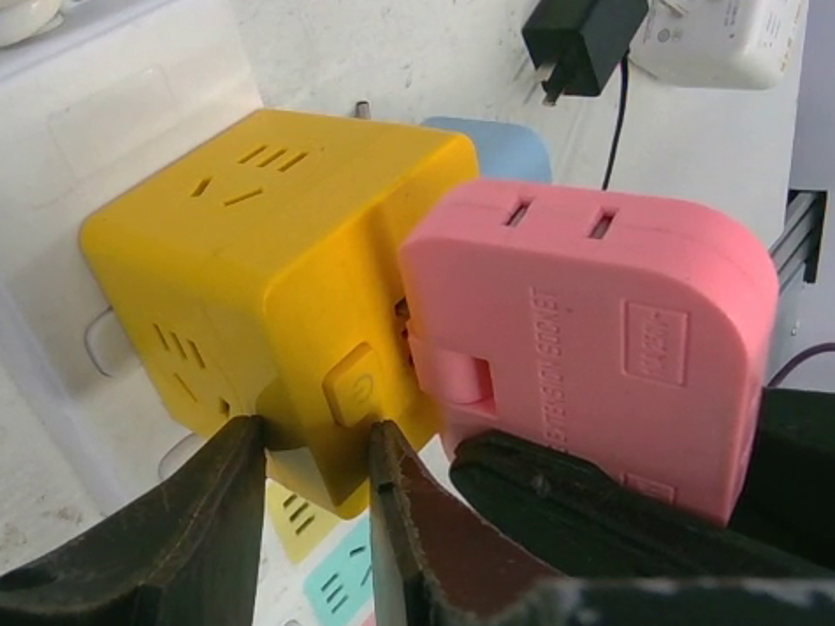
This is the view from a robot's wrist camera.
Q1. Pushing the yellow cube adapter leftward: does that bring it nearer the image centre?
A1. no

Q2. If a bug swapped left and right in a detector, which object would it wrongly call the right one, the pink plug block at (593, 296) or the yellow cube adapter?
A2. the yellow cube adapter

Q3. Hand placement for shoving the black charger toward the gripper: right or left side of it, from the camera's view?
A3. right

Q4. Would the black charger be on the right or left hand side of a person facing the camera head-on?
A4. left

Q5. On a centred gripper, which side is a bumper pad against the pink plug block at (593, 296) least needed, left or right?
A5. left

